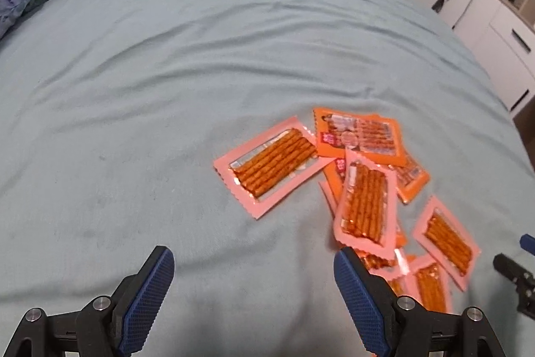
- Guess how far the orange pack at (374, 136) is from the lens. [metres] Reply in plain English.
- The z-distance from the camera to the orange pack at (374, 136) is 0.271 metres.
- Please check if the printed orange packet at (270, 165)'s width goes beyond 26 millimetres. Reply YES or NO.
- YES
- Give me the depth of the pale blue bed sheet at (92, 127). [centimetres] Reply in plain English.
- The pale blue bed sheet at (92, 127) sits 23.8 centimetres from the camera.
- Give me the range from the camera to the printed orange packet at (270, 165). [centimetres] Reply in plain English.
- The range from the camera to the printed orange packet at (270, 165) is 24.1 centimetres.
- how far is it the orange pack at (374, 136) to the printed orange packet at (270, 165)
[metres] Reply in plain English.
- distance from the orange pack at (374, 136) to the printed orange packet at (270, 165) is roughly 0.129 metres
